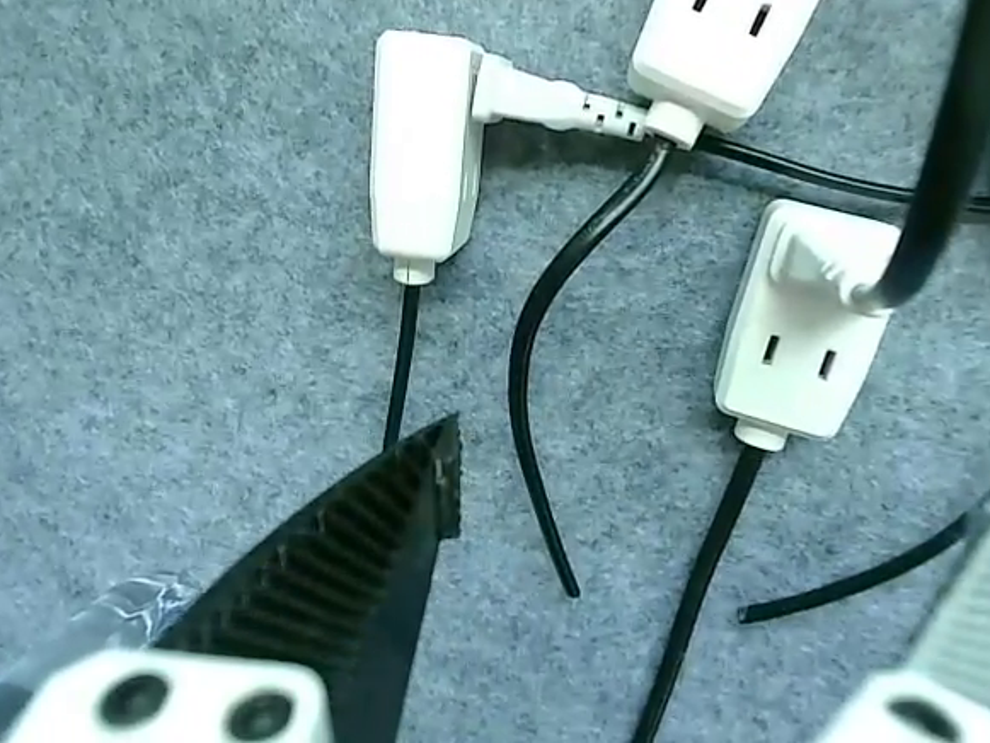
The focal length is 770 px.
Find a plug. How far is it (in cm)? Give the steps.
Pixel: (798, 351)
Edge pixels: (768, 449), (842, 213)
Size in the image = √((842 - 768)² + (449 - 213)²) = 247 px
Real size ≈ 5.4 cm
Distance from the camera = focal length · real size / size in the image = 770 · 5.4 / 247 = 16.8 cm
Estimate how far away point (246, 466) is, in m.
0.224
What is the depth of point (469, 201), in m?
0.178
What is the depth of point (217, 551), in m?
0.234
